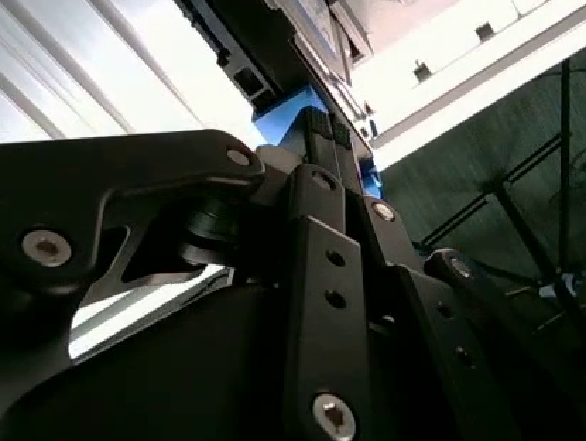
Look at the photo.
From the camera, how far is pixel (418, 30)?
about 30.3 cm
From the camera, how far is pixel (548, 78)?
about 118.0 cm
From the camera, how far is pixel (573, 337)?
about 157.3 cm
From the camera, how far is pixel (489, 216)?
about 136.3 cm
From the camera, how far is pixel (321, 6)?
about 23.0 cm
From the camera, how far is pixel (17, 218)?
about 7.4 cm
